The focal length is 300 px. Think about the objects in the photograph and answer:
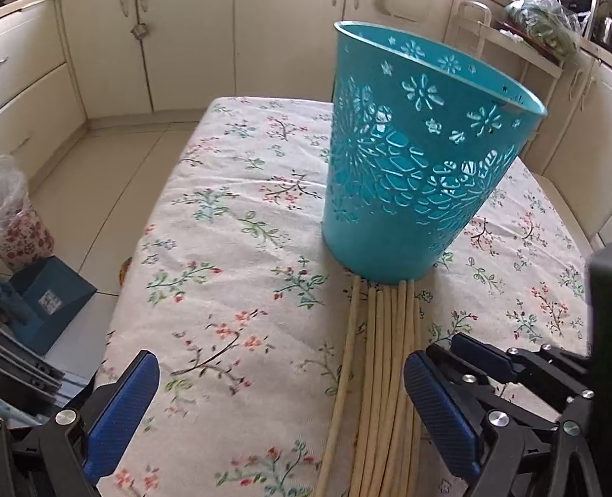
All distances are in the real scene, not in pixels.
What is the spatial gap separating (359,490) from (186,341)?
139mm

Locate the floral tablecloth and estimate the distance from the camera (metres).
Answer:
(232, 292), 0.201 metres

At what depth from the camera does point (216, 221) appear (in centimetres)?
24.1

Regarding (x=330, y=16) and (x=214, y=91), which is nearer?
(x=330, y=16)

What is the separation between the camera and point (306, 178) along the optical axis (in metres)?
0.291

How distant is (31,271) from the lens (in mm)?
604

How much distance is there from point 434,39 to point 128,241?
3.994 ft

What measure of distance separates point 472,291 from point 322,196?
0.158 m

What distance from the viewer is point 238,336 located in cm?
18.0

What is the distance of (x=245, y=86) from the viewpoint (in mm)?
1033

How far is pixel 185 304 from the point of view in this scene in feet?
0.621

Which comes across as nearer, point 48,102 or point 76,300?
point 76,300

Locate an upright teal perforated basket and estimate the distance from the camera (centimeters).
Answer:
(420, 169), 13.8 centimeters

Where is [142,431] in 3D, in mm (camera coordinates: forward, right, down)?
(130, -91, 103)

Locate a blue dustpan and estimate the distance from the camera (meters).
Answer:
(45, 292), 0.589 meters

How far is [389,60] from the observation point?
108 millimetres

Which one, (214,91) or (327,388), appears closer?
(327,388)

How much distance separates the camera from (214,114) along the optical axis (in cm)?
35.3

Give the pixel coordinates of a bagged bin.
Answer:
[5,223]

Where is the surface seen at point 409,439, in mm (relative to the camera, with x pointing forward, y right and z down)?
(148, 65, 112)

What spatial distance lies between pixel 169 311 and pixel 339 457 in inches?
5.54
